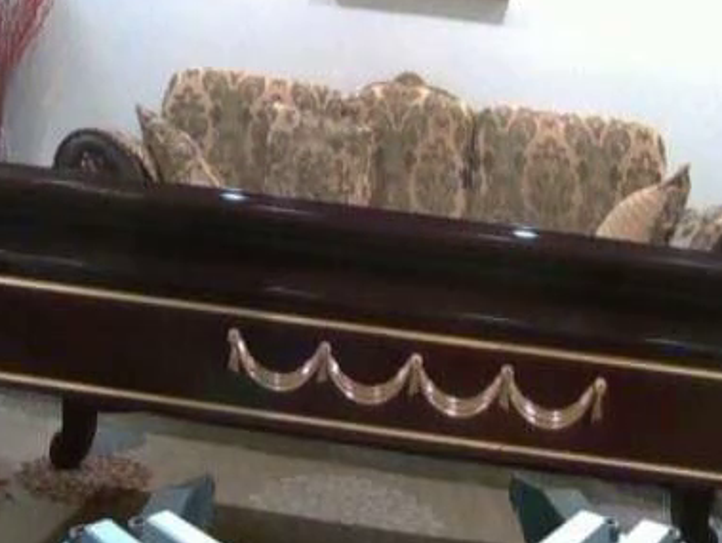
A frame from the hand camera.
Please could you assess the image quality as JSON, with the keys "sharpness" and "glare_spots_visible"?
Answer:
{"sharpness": "somewhat soft", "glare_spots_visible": true}
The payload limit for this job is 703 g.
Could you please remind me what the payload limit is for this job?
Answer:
The payload limit is 703 g.
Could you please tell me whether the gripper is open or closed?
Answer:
It looks open.
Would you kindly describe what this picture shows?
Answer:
A glossy dark table with gold trim and draped gold ornaments stands in front of a patterned sofa with cushions, with parts of a gripper visible along the bottom edge.
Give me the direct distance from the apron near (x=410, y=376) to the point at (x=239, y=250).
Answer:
approx. 0.234 m
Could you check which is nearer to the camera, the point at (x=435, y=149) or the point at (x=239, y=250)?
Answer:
the point at (x=239, y=250)
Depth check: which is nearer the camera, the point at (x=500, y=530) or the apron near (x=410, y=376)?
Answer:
the apron near (x=410, y=376)
